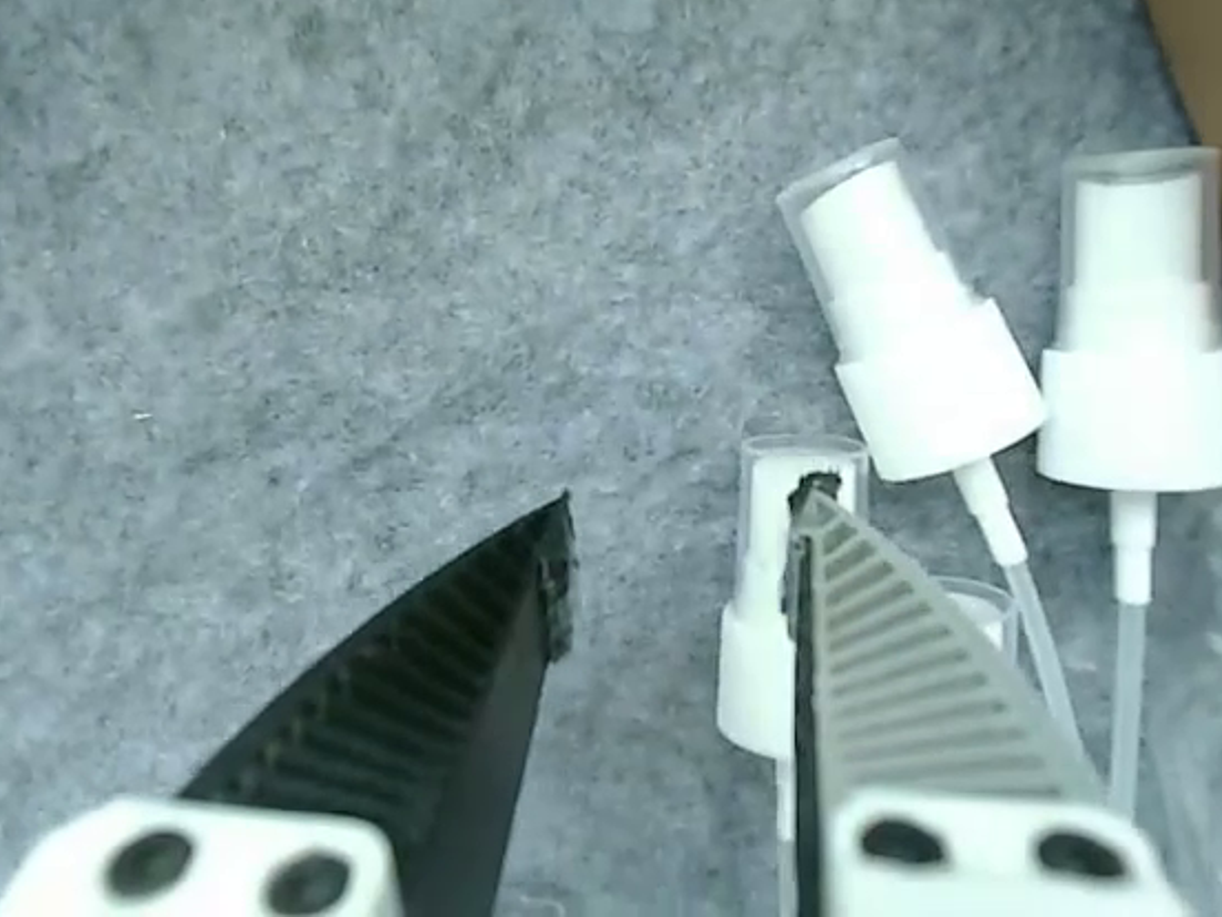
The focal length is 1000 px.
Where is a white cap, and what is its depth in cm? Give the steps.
Location: (1138, 368)
Opposite edges: (1137, 153), (1137, 490)
Apparent size = 490 - 153 = 337 px
Actual size ≈ 4.2 cm
Distance = focal length × actual size / apparent size = 1000 × 4.2 / 337 = 12.5 cm
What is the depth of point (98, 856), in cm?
7.4
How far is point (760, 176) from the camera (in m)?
0.14
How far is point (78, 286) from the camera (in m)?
0.16
